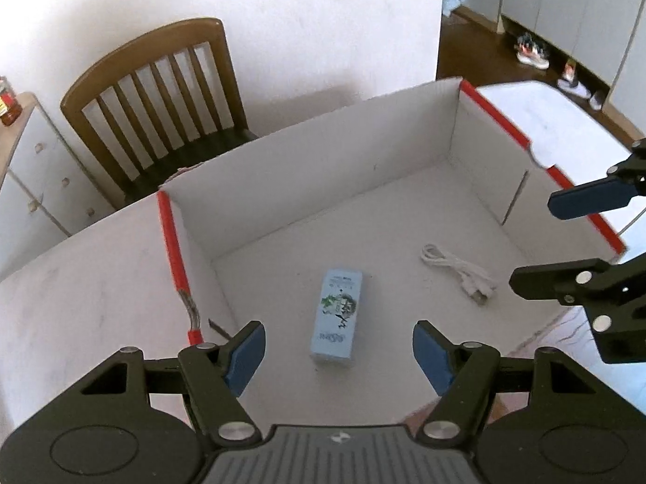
How long do you think the light blue carton is? Reply in plain English. around 72 mm
The light blue carton is how far from the camera? Reply in plain English. It's about 262 mm away.
Quick one: is the light blue carton under 60 mm wide? Write 1 for yes and 0 for no. 1
Compare the depth of the open white cardboard box and the brown wooden chair; which is closer to the camera? Reply in plain English. The open white cardboard box sits closer.
